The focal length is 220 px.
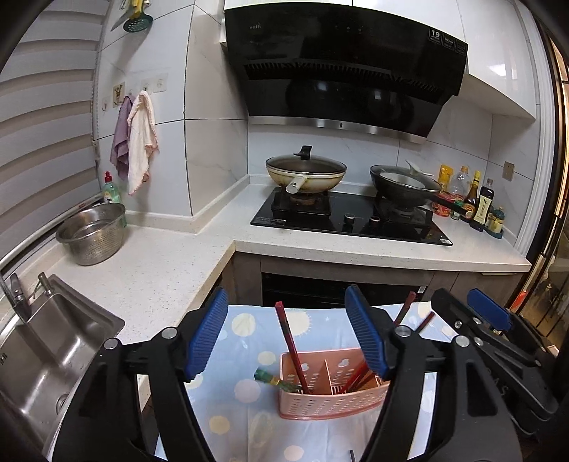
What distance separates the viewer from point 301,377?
24.4cm

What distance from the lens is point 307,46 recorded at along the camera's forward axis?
543 mm

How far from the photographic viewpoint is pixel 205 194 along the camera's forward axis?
710mm

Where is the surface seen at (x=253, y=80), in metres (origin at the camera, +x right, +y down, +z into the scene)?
(-0.134, -0.636, 0.765)

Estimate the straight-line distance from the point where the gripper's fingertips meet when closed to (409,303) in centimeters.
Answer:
18.5

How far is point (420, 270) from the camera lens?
0.606 meters

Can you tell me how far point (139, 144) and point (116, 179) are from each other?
22.0 centimetres

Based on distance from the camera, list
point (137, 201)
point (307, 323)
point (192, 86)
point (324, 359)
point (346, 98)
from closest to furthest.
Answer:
point (324, 359)
point (307, 323)
point (192, 86)
point (137, 201)
point (346, 98)

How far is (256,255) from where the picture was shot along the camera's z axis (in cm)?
66.7

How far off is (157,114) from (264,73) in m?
0.450

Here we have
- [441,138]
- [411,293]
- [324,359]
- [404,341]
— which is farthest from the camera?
[441,138]

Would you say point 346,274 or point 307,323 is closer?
point 307,323

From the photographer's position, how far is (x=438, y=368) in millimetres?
59

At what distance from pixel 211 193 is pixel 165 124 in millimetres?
306

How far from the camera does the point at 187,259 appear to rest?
1.764ft

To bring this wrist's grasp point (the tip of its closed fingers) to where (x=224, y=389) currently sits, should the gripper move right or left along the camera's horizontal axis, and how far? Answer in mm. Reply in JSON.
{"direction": "left", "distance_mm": 105}

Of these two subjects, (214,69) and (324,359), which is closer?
(324,359)

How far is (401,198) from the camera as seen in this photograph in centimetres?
74.7

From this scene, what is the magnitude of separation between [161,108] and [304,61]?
506 millimetres

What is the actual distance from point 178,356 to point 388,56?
2.878 feet

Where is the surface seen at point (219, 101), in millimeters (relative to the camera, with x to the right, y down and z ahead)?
(-242, -475, 680)

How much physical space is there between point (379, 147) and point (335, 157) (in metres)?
0.241

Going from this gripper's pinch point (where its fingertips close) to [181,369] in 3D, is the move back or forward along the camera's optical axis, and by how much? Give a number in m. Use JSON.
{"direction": "back", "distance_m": 0.069}

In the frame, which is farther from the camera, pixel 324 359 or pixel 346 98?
pixel 346 98

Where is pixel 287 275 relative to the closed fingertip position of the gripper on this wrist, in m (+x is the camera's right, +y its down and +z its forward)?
(0.008, 0.107, 0.556)

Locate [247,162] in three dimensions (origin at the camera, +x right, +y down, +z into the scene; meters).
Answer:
(-0.200, -0.368, 1.127)

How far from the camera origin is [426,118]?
2.451ft
